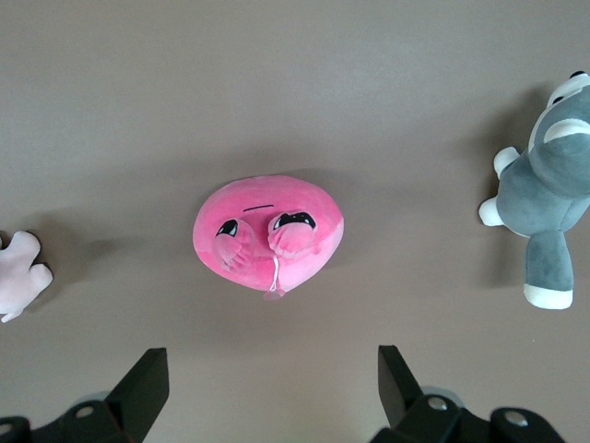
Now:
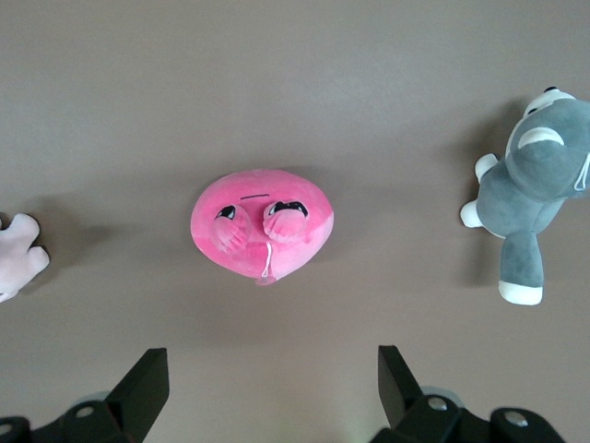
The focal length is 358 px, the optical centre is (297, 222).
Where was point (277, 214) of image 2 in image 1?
[283, 228]
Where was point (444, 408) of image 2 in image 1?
on the gripper
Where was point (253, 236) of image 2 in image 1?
[257, 251]
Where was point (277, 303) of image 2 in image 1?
[287, 311]
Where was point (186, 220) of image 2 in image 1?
[189, 230]
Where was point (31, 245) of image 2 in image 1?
[33, 263]
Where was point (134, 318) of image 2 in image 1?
[142, 332]
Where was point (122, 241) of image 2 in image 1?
[124, 254]
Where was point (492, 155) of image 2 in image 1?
[513, 148]
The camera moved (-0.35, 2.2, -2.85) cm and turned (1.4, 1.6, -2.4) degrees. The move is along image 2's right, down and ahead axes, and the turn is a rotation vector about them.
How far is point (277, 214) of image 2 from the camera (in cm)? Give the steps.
In image 1: (283, 228)
Lens distortion: small
With the camera's turn undone = (283, 228) rotated by (-1.4, -1.6, 2.4) degrees = (273, 236)
Disparity in y = 236 - 214 = 22 px
Pixels from centre = 236 - 222 = 14 px
Depth = (focal length · move down - pixels from centre · move ahead) / disparity = (358 · 2.2 - 14 · (-2.85)) / 22 = (787.6 - (-39.9)) / 22 = 827.5 / 22 = 37.6 cm
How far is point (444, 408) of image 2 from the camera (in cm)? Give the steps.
In image 1: it moves with the camera, so can't triangulate
Depth by eye ≈ 10.1 cm
